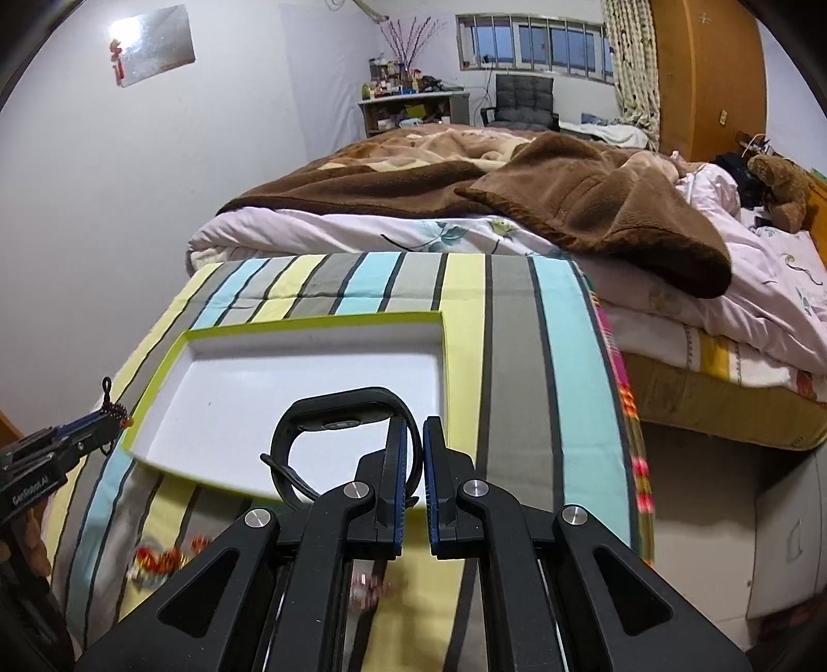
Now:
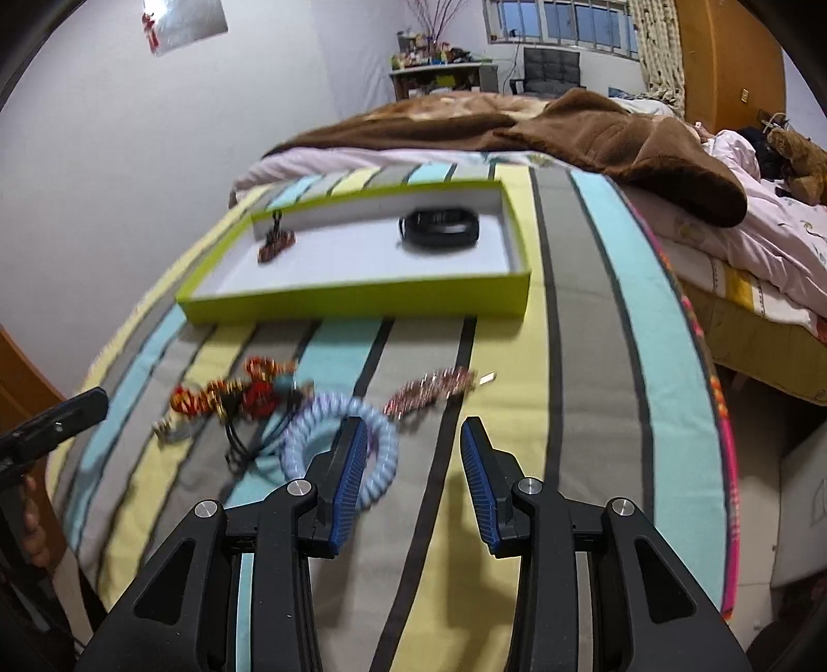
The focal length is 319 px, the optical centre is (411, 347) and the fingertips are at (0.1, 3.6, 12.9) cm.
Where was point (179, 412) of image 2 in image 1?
[145, 568]
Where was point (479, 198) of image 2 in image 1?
[417, 332]
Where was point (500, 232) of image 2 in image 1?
[436, 375]
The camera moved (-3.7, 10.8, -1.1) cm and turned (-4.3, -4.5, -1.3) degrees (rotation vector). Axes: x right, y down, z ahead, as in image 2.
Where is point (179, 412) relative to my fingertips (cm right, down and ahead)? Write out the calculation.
Match in image 1: (145, 568)
Lens distortion: too large to triangulate
Depth by eye ≈ 16.9 cm
Right of the camera ≈ -15.6 cm
Down from the camera ≈ 4.4 cm
From the fingertips = (right, down, depth) - fingertips = (-15.6, 4.4, 16.9) - (0.1, 3.6, 12.9) = (-15.7, 0.8, 4.0) cm
If I closed now, would that point be between the fingertips? no
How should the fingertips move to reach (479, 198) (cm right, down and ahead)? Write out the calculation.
Match in image 1: (417, 332)
Lens distortion: too large to triangulate
Depth by eye ≈ 27.0 cm
Right of the camera ≈ 6.4 cm
Down from the camera ≈ -13.9 cm
From the fingertips = (right, down, depth) - fingertips = (6.4, -13.9, 27.0) - (0.1, 3.6, 12.9) = (6.3, -17.5, 14.1) cm
If I closed now, would that point be between the fingertips? no
